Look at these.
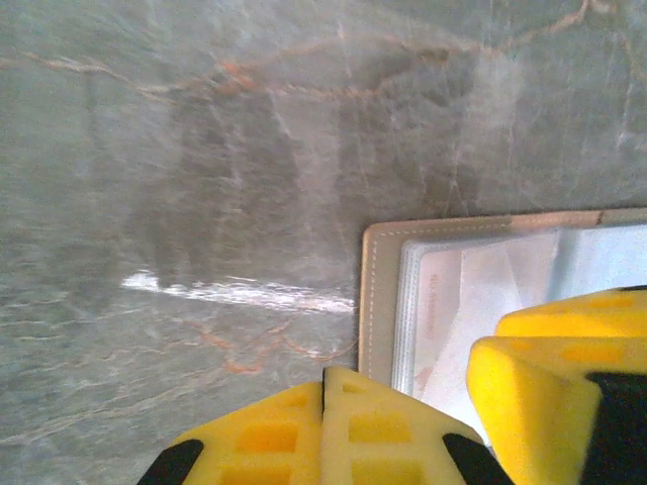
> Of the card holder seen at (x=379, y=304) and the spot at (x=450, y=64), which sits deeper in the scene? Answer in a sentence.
The card holder seen at (x=379, y=304) is further away.
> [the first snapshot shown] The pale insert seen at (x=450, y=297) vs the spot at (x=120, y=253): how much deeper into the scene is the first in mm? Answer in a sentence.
The gap is 34 mm.
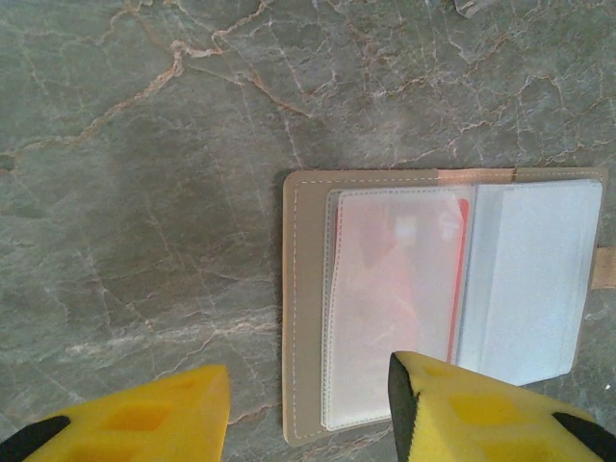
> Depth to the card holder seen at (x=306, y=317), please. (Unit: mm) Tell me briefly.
Depth: 134 mm.
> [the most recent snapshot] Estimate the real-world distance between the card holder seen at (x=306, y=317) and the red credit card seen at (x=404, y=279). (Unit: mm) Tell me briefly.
39 mm or so.
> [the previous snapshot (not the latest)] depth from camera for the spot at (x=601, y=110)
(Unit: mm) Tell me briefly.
151 mm, roughly.
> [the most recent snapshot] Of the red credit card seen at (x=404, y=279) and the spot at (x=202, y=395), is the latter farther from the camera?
No
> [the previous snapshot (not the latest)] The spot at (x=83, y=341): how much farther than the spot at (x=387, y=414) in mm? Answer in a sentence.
The spot at (x=83, y=341) sits 62 mm further back.
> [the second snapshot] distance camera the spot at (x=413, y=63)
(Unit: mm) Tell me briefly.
Depth: 135 mm.
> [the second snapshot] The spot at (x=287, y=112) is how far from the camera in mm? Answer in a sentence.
The depth is 124 mm.
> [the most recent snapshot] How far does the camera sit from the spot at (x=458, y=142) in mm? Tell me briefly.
149 mm or so.
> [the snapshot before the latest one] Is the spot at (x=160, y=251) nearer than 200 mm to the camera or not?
Yes
